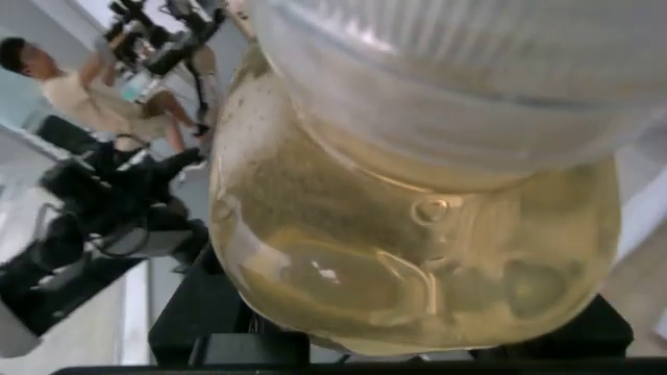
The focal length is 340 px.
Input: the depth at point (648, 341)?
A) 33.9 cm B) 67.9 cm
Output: A
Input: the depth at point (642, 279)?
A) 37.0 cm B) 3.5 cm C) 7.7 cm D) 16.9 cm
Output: A
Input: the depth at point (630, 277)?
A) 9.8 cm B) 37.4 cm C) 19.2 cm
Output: B
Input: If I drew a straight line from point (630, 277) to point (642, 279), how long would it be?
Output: 1.1 cm
